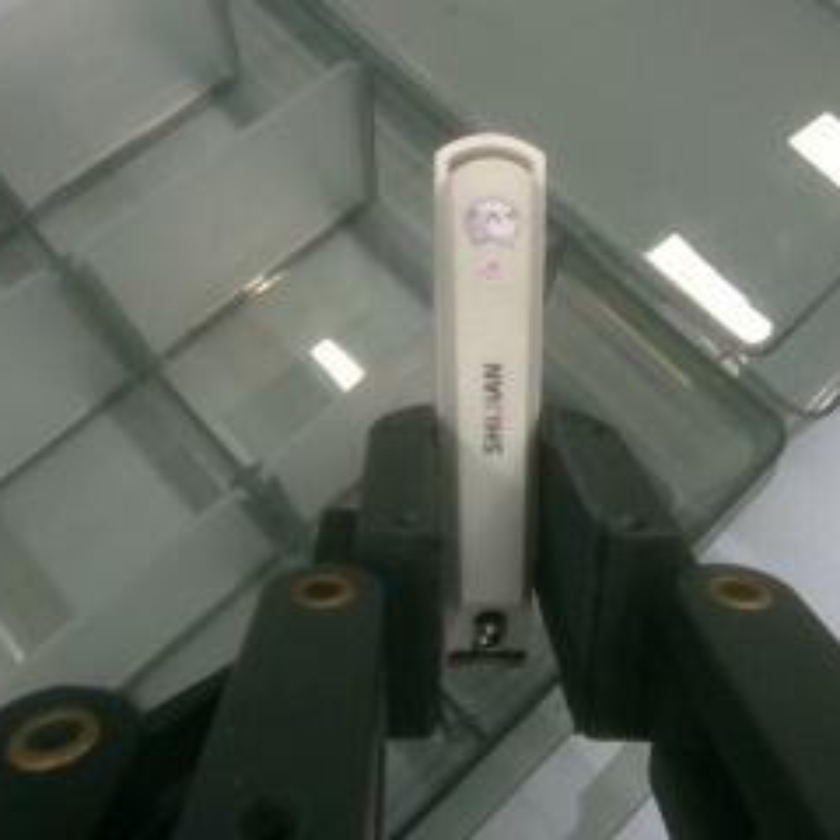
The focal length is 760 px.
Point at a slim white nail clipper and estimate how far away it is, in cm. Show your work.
Position in the image: (491, 166)
Edges: (490, 134), (490, 652)
Size in the image = 652 - 134 = 518 px
Physical size ≈ 6.4 cm
Depth = focal length × physical size / size in the image = 760 × 6.4 / 518 = 9.4 cm
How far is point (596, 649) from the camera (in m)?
0.075
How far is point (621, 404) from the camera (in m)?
0.159
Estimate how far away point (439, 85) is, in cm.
18.2
